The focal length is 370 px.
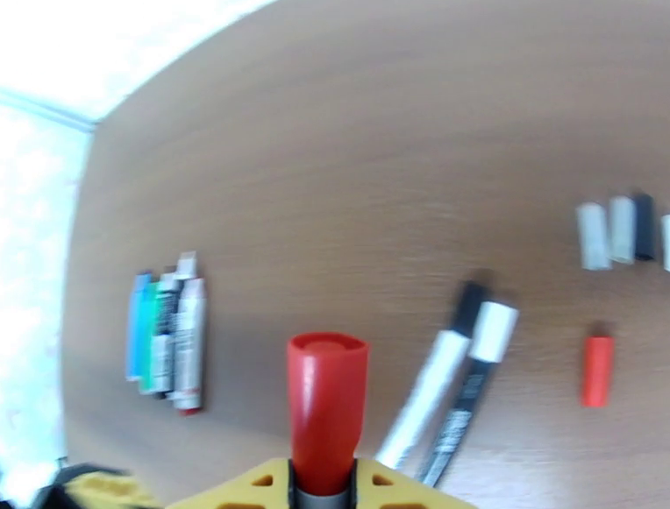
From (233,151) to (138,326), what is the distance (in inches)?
8.15

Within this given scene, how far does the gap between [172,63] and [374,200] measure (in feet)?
1.459

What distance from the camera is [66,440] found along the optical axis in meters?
0.479

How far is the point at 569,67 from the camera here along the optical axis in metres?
0.195

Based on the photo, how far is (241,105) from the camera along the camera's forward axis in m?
0.350

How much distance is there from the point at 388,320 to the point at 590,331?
5.11 inches

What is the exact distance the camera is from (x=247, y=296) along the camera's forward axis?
294mm

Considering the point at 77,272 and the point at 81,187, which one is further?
the point at 81,187

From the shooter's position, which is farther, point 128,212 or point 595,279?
point 128,212

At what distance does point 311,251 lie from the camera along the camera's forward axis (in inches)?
10.67

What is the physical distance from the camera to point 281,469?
7.6 centimetres

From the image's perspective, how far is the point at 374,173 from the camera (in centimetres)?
25.7

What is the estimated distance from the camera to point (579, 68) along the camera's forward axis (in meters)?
0.191

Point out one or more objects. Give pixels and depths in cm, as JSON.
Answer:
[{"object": "loose red cap", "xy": [596, 370], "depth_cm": 15.1}]

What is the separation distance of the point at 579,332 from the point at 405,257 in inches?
4.75

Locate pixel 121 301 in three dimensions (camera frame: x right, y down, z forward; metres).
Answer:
(-0.266, 0.054, 0.401)

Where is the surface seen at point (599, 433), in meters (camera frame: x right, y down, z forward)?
(0.155, 0.099, 0.150)

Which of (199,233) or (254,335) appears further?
(199,233)
